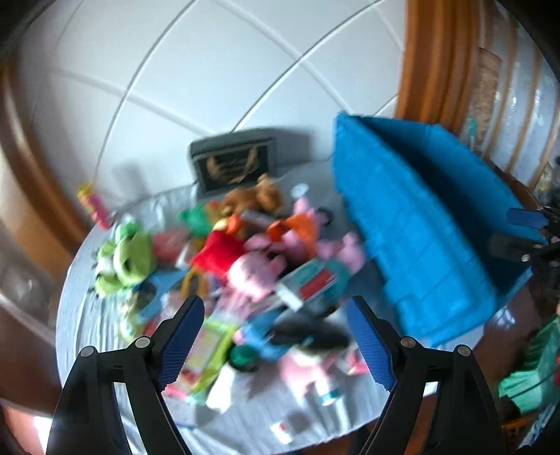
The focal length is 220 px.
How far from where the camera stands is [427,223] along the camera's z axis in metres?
0.265

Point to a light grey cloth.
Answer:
[87, 308]

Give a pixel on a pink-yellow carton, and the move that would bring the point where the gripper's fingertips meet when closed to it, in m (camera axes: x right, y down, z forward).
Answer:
(92, 204), offset (-0.681, -0.160, 0.444)

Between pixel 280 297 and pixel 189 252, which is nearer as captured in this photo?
pixel 280 297

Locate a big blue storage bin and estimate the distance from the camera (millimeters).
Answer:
[420,237], 285 millimeters

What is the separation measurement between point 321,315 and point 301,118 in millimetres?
708

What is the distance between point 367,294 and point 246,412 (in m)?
0.386

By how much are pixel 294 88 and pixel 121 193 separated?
81.0 cm

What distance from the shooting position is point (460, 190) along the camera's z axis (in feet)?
1.617

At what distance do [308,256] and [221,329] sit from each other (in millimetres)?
241

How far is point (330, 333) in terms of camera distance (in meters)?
0.358

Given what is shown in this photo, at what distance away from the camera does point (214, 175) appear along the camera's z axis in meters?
0.681

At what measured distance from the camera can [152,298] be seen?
43.1 cm

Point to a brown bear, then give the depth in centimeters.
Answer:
[255,198], 60.1 centimeters

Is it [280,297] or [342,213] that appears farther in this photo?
[342,213]

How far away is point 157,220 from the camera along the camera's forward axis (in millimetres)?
689

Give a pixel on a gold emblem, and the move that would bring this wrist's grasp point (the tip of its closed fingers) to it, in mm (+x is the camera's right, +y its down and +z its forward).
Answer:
[232, 163], offset (-146, -282, 541)

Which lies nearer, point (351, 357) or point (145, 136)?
point (351, 357)

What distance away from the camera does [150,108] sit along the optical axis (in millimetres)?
542

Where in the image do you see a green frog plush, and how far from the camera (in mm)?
(130,259), 437 mm

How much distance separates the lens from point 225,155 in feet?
2.109

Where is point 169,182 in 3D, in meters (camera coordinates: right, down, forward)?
(-0.441, -0.227, 0.786)

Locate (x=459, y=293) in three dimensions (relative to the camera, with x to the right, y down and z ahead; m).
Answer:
(0.240, 0.072, 0.203)
